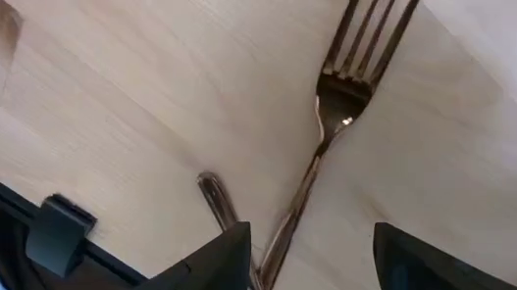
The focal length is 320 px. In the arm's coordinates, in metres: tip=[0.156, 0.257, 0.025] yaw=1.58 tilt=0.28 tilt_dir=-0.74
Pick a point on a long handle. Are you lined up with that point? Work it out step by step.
Long handle: pixel (277, 250)
Where the gripper would land: (321, 190)
Offset right in the image ≈ -0.018 m
Offset up in the image ≈ -0.035 m
Image right, in the arm's axes = (cos(yaw), sin(yaw)) = (cos(1.58), sin(1.58)) = (-0.009, 1.000)
Image up, in the arm's axes = (-sin(yaw), cos(yaw)) = (-1.000, -0.009)
Move = offset right * image right + offset up * image up = -0.018 * (-0.009, 1.000) + (-0.035) * (-1.000, -0.009) = (0.035, -0.018) m
Target = tip + move = (0.156, 0.257) + (0.035, -0.018) = (0.191, 0.239) m
Distance to move = sqrt(0.035^2 + (-0.018)^2) = 0.039 m
Lined up (within 0.02 m)? 0.039 >= 0.02, so no
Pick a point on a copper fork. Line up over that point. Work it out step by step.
Copper fork: pixel (346, 87)
Where the gripper would land: (321, 190)
Offset right in the image ≈ 0.005 m
Offset up in the image ≈ 0.043 m
Image right, in the arm's axes = (cos(yaw), sin(yaw)) = (cos(1.58), sin(1.58)) = (-0.009, 1.000)
Image up, in the arm's axes = (-sin(yaw), cos(yaw)) = (-1.000, -0.009)
Move = offset right * image right + offset up * image up = 0.005 * (-0.009, 1.000) + 0.043 * (-1.000, -0.009) = (-0.043, 0.005) m
Target = tip + move = (0.156, 0.257) + (-0.043, 0.005) = (0.113, 0.262) m
Distance to move = sqrt((-0.043)^2 + 0.005^2) = 0.043 m
Lined up before the move (within 0.02 m)? 0.043 >= 0.02, so no
